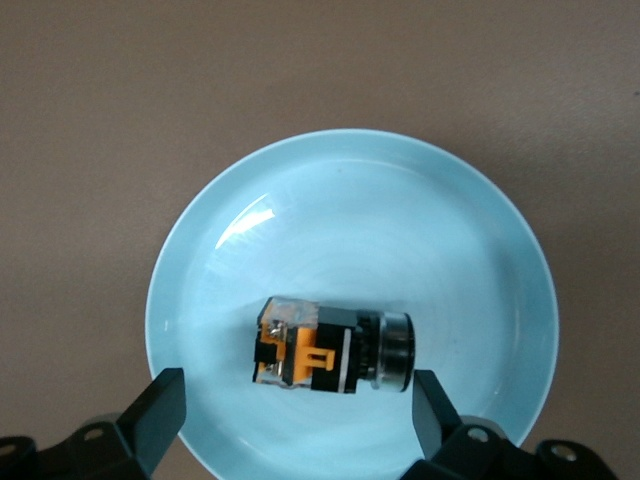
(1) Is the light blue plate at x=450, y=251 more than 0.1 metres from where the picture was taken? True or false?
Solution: true
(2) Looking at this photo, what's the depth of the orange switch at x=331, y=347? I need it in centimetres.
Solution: around 15.7 centimetres
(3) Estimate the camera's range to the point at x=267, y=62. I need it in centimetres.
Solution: around 18.0 centimetres
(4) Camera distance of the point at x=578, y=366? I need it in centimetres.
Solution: around 19.1 centimetres
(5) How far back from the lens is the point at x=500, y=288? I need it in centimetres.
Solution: around 18.0 centimetres
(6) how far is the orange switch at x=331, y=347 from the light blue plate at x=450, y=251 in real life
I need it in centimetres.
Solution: around 7.2 centimetres
